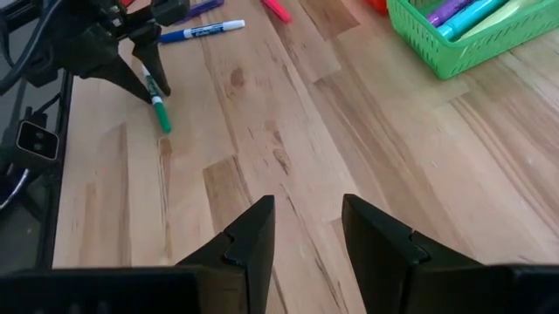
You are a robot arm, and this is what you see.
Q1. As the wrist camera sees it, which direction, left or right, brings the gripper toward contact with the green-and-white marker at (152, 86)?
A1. Left

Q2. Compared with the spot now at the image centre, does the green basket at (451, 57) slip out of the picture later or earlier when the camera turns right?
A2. Later

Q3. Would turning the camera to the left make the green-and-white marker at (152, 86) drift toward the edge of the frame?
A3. No

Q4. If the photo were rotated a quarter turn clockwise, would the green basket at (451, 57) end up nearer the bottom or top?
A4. Bottom

